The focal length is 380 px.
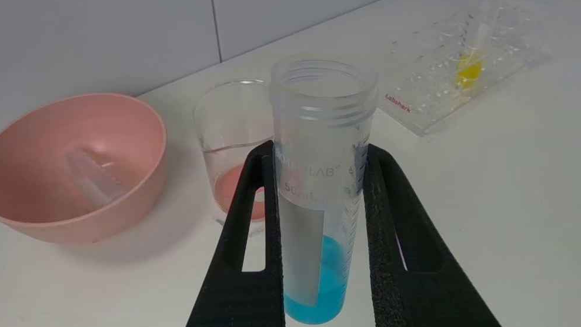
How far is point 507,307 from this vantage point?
30.7 cm

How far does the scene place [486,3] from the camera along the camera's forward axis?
2.092 ft

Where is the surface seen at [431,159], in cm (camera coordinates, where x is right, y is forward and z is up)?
(15.3, 41.2, 0.5)

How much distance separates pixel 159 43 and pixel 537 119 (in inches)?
18.20

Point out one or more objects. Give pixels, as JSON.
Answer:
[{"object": "empty clear tube", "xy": [90, 173]}]

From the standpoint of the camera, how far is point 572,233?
0.353 m

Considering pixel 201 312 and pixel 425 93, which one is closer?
pixel 201 312

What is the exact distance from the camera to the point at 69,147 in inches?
14.54

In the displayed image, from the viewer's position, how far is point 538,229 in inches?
14.00

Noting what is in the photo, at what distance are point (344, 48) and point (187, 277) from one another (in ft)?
1.266

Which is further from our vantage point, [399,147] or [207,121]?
[399,147]

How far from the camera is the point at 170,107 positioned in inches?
18.32

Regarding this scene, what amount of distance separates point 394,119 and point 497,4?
14.08 inches

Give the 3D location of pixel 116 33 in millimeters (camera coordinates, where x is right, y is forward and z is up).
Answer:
(-191, 412, 142)

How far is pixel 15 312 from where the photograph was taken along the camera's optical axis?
0.996 feet

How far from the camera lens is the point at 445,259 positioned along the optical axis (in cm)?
8.0

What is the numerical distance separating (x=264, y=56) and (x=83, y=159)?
0.912 ft

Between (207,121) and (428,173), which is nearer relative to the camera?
(207,121)
